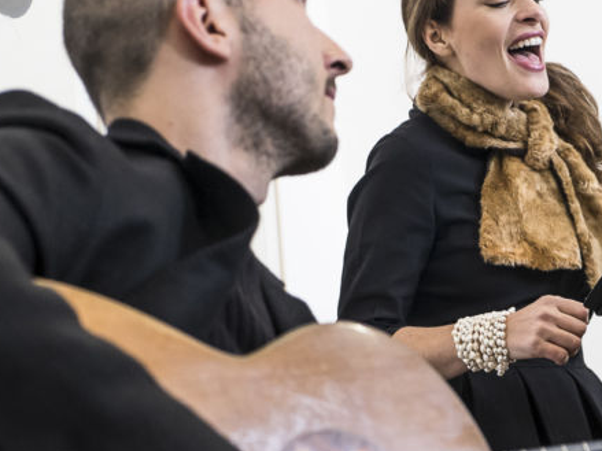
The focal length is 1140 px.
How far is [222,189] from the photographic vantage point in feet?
3.55

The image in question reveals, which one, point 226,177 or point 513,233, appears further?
point 513,233

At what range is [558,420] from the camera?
1.72 m

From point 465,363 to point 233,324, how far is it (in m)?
0.61

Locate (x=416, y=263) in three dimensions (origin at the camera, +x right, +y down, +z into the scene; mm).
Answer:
(183, 61, 1806)

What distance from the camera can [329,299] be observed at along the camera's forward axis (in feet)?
12.8

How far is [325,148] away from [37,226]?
1.53 ft

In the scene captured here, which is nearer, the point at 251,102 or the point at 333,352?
the point at 333,352

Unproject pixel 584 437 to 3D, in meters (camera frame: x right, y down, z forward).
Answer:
(0.43, 0.32, 1.70)

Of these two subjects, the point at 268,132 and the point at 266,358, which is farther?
the point at 268,132

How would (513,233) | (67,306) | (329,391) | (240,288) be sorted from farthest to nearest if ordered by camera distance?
1. (513,233)
2. (240,288)
3. (329,391)
4. (67,306)

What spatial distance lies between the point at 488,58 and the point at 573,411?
27.0 inches

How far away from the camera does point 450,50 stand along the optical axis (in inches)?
83.9

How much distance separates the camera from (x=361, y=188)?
1.91 metres

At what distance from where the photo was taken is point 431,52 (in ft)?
7.12

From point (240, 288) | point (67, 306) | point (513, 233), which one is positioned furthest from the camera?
point (513, 233)

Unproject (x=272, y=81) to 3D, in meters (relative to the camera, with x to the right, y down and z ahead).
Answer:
(-0.03, -0.16, 1.24)

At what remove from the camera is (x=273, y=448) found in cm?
87

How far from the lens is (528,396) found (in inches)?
69.5

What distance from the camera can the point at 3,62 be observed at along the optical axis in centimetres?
207

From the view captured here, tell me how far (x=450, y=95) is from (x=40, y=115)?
3.81 ft

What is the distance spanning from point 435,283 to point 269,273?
56cm

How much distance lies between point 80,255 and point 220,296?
15 centimetres
